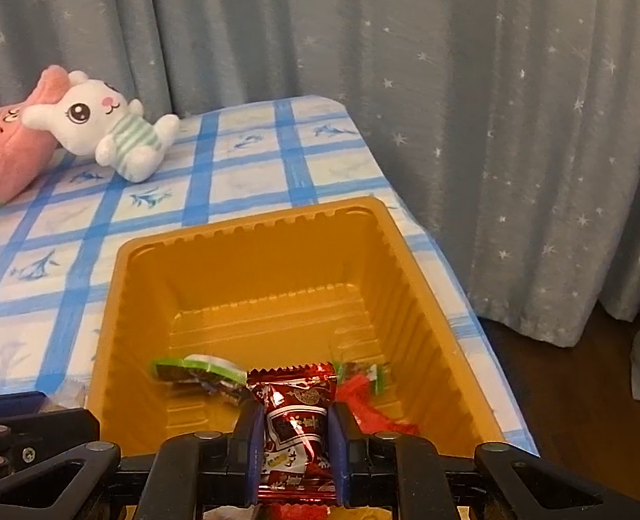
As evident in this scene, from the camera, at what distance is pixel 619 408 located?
110.5cm

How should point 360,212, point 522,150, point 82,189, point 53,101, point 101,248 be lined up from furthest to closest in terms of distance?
point 522,150 → point 82,189 → point 53,101 → point 101,248 → point 360,212

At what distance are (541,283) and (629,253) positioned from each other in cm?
30.0

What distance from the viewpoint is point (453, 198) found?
3.391 ft

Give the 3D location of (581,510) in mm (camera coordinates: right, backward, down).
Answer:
(41, -61, 37)

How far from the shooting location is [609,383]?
1173mm

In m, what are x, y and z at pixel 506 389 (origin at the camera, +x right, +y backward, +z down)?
(0.130, -0.318, 0.087)

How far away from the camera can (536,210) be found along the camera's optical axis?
110.8 centimetres

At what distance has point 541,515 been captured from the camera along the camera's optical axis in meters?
0.062

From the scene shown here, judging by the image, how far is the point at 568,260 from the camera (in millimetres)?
1128

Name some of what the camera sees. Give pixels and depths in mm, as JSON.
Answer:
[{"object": "red foil snack", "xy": [297, 433], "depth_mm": 134}, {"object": "pink plush", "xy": [0, 156], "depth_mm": 550}, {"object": "white plush rabbit", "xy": [105, 127], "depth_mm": 555}]

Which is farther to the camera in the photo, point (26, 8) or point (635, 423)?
point (635, 423)

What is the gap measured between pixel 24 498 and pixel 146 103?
0.825m

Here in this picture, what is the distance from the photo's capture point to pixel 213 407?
12.83 inches

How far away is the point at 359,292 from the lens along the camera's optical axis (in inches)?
16.08

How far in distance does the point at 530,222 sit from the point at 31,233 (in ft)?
3.455

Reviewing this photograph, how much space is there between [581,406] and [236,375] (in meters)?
1.148

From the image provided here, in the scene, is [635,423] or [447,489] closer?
[447,489]
